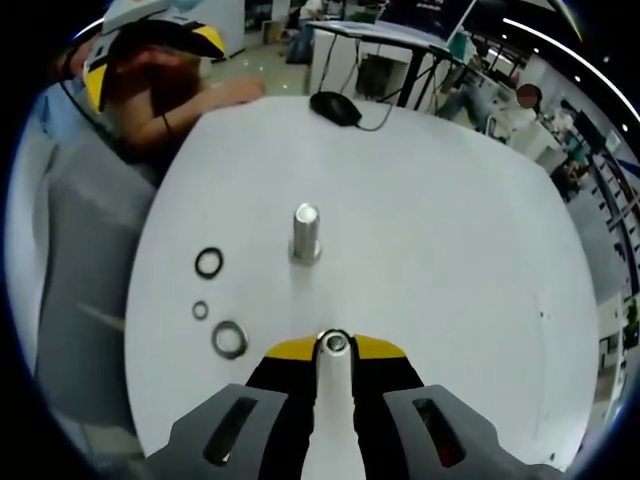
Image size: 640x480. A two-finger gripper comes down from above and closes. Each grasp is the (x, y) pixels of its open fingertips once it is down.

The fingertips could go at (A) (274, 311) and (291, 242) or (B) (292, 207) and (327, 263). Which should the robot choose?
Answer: B

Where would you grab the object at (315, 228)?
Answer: [[273, 226], [340, 244]]

